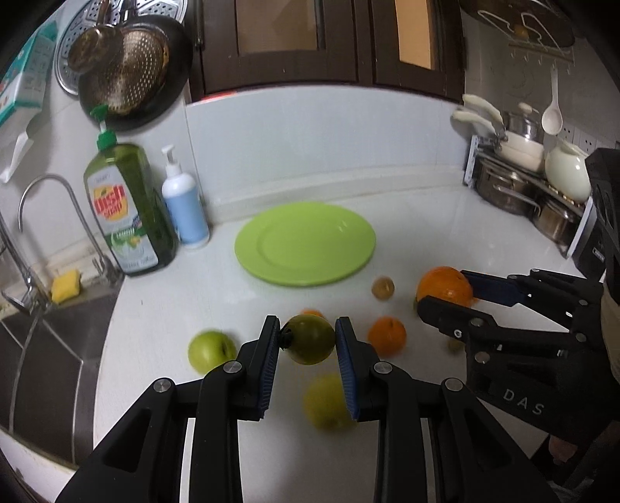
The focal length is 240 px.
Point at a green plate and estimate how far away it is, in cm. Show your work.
Pixel: (306, 244)
Edges: (234, 247), (376, 241)
Apparent size = sqrt((376 - 234)^2 + (247 - 241)^2) = 142 px
Actual size: about 21.8 cm
Depth = focal length * actual size / apparent size = 240 * 21.8 / 142 = 36.8 cm
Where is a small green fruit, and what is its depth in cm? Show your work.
Pixel: (310, 339)
Edges: (288, 356), (328, 321)
Apparent size = sqrt((328 - 288)^2 + (356 - 321)^2) = 53 px
Actual size: about 2.7 cm
Depth = focal length * actual size / apparent size = 240 * 2.7 / 53 = 12.2 cm
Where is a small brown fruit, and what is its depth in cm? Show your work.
Pixel: (383, 287)
Edges: (375, 297), (392, 279)
Apparent size = sqrt((392 - 375)^2 + (297 - 279)^2) = 25 px
Actual size: about 3.0 cm
Depth = focal length * actual size / apparent size = 240 * 3.0 / 25 = 28.8 cm
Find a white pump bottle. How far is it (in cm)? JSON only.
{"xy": [184, 205], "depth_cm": 33.8}
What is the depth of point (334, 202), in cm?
50.4
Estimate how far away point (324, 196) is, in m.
0.501
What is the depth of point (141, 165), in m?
0.274
